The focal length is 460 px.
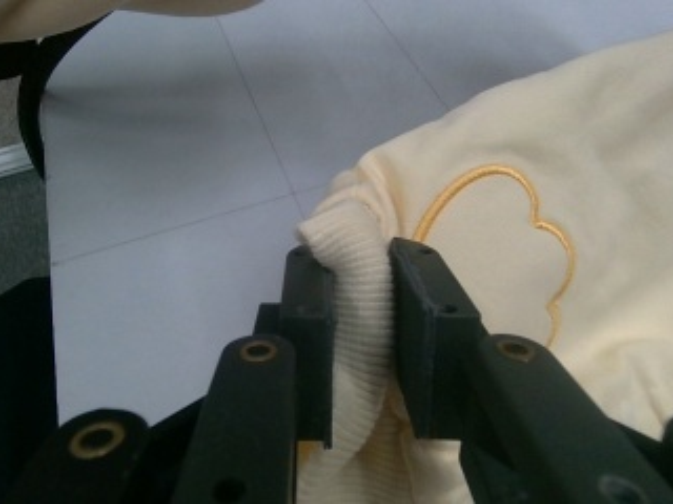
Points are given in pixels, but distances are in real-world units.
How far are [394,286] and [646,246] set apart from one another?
140 millimetres

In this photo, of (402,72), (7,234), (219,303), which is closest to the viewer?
(219,303)

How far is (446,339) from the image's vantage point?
0.248ft

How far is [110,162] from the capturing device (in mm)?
214

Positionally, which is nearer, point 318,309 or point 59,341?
point 318,309

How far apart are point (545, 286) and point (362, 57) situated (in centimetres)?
16.6

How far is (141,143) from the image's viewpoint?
221 millimetres

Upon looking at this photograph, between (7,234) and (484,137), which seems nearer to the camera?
(484,137)

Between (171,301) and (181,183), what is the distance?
0.060 meters

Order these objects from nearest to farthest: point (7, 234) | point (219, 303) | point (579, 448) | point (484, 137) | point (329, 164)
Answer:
point (579, 448) → point (484, 137) → point (219, 303) → point (329, 164) → point (7, 234)

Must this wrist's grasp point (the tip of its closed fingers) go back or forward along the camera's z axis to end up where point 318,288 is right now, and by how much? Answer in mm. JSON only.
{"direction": "back", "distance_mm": 27}

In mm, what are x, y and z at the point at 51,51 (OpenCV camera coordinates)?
(-141, -100, 219)

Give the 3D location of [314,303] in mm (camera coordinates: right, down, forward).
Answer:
(-4, 9, 80)

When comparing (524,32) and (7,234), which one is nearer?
(524,32)

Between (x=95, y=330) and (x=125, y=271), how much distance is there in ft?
0.086

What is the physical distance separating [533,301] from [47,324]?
9.89 inches

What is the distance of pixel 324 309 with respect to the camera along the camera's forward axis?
78 millimetres

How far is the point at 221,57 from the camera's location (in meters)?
0.256

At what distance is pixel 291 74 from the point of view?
0.821 ft

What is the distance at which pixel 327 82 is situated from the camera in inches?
9.76

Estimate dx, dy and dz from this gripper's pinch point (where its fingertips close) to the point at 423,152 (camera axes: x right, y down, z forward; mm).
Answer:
(23, -37, 29)

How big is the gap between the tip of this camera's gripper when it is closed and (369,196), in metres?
0.023

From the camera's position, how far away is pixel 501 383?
2.48 inches

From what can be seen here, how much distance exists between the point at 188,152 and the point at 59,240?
0.230 feet

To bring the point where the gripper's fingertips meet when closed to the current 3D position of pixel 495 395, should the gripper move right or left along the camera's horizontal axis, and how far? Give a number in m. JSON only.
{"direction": "right", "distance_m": 0.018}

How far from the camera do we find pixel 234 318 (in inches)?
6.92

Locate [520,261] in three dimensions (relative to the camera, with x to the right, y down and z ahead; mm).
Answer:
(63, 3, 158)
